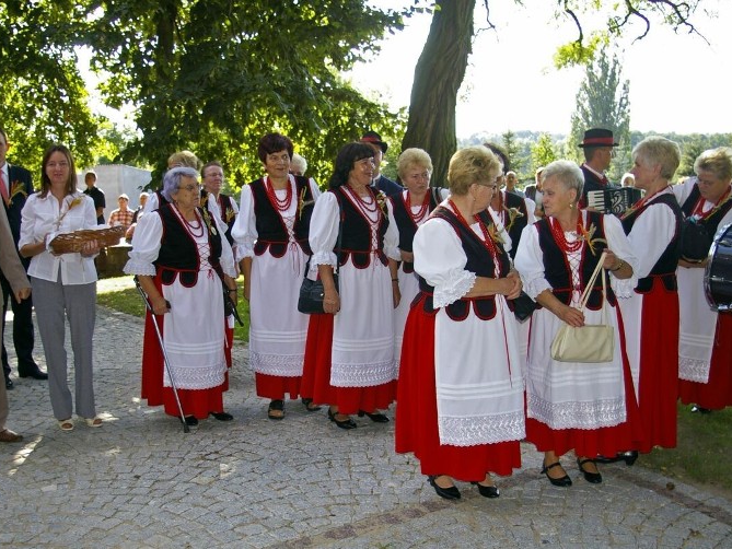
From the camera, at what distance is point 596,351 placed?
4696mm

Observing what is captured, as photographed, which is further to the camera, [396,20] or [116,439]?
[396,20]

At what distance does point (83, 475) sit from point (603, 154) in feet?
15.3

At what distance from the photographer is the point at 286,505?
4760mm

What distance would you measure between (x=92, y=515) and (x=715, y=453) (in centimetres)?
428

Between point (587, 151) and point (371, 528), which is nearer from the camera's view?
point (371, 528)

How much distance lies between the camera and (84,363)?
6353mm

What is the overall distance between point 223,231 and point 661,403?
3732 millimetres

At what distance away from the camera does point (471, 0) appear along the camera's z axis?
11163 millimetres

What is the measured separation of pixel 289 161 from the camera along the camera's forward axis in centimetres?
666

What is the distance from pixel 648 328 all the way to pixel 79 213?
4.41m

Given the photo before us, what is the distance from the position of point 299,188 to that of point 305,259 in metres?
0.62

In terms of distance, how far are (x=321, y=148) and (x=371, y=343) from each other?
291 inches

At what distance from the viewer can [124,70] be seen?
11.7 metres

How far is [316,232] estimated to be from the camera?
609 centimetres

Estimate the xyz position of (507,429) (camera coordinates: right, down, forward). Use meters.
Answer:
(0.81, 0.90, 4.64)

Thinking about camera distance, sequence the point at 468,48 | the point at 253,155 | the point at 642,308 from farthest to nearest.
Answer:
the point at 253,155
the point at 468,48
the point at 642,308

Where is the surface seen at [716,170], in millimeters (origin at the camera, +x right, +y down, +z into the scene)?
(2762, -826, 6428)

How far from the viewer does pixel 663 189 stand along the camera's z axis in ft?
18.6

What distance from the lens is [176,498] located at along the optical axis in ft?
16.1

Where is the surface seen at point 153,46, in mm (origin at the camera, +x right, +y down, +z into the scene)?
(-3152, -3389, 11672)

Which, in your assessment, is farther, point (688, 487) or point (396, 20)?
point (396, 20)

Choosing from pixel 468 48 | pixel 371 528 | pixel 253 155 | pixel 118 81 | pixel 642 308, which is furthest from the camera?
pixel 118 81
